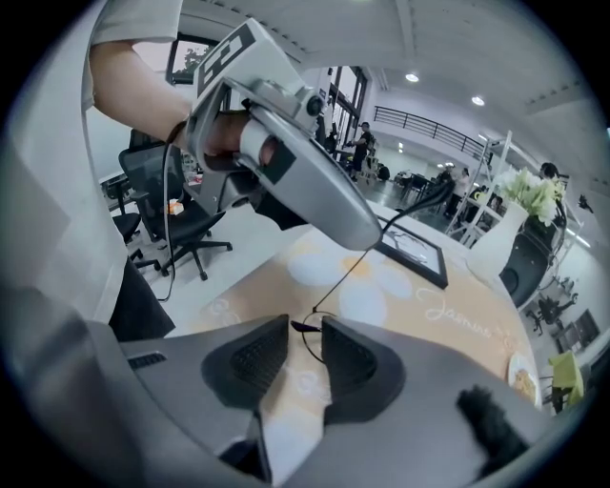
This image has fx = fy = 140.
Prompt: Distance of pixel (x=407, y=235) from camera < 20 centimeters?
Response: no

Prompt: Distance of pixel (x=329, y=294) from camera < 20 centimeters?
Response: yes

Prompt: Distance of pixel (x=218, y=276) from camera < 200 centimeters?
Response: yes

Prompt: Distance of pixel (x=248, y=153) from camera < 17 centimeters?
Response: yes

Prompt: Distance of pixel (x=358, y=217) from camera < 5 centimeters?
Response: no

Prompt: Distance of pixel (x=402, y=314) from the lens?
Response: 0.145 meters

